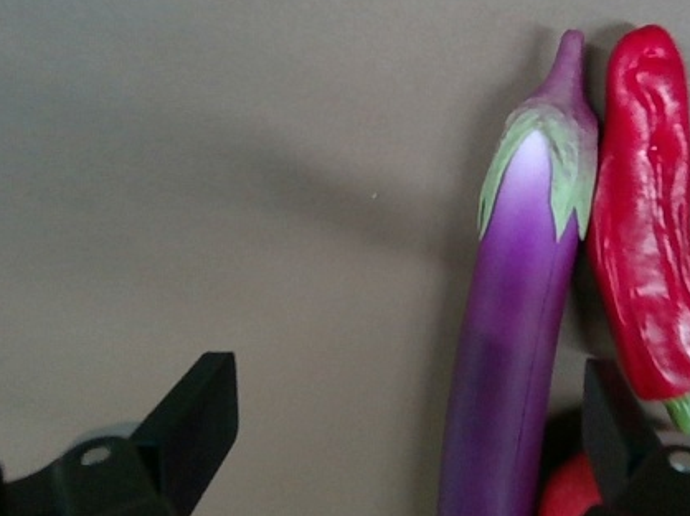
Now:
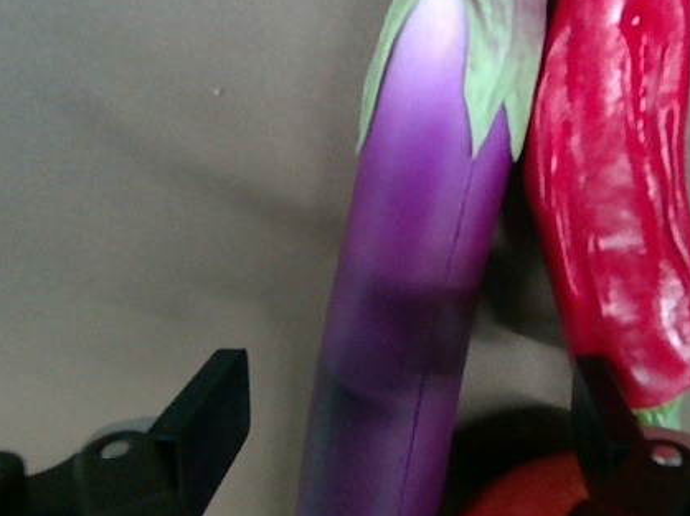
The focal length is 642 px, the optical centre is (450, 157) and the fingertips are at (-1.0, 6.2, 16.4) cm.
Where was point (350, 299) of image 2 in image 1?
[477, 335]
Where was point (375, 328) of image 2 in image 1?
[494, 355]
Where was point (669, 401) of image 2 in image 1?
[689, 392]
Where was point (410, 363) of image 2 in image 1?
[518, 382]
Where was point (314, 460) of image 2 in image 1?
[451, 457]
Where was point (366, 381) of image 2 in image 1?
[488, 394]
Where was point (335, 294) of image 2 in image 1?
[466, 330]
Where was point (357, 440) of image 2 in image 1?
[482, 437]
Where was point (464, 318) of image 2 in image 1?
[551, 345]
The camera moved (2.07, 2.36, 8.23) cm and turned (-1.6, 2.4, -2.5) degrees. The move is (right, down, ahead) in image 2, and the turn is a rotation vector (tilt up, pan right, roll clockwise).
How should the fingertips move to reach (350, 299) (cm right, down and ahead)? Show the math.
In image 1: (477, 335)
Lens distortion: small
With the camera's turn undone = (477, 335) rotated by (1.6, -2.4, 2.5) degrees = (443, 316)
Shift in x = 443 - 350 = 93 px
Pixels from centre = 443 - 450 = -7 px
Depth = (focal length × move right - pixels from centre × move ahead) / shift = (642 × 2.07 - (-7) × 8.23) / 93 = (1328.94 - (-57.61)) / 93 = 1386.55 / 93 = 14.9 cm
Right of the camera = (x - centre x) × depth / focal length = (350 - 450) × 14.9 / 642 = -2.3 cm
Down from the camera = (y - centre y) × depth / focal length = (299 - 157) × 14.9 / 642 = 3.3 cm
From the fingertips = (right, down, depth) - fingertips = (-2.3, 3.3, 14.9) - (-1.0, 6.2, 16.4) = (-1.3, -2.9, -1.5) cm
Between the fingers? no
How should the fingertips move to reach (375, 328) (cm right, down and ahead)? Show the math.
In image 1: (494, 355)
Lens distortion: small
With the camera's turn undone = (494, 355) rotated by (1.6, -2.4, 2.5) degrees = (459, 336)
Shift in x = 459 - 375 = 84 px
Pixels from centre = 459 - 450 = 9 px
Depth = (focal length × move right - pixels from centre × move ahead) / shift = (642 × 2.07 - 9 × 8.23) / 84 = (1328.94 - 74.07) / 84 = 1254.87 / 84 = 14.9 cm
Right of the camera = (x - centre x) × depth / focal length = (375 - 450) × 14.9 / 642 = -1.7 cm
Down from the camera = (y - centre y) × depth / focal length = (328 - 157) × 14.9 / 642 = 4.0 cm
From the fingertips = (right, down, depth) - fingertips = (-1.7, 4.0, 14.9) - (-1.0, 6.2, 16.4) = (-0.7, -2.2, -1.5) cm
Between the fingers? no
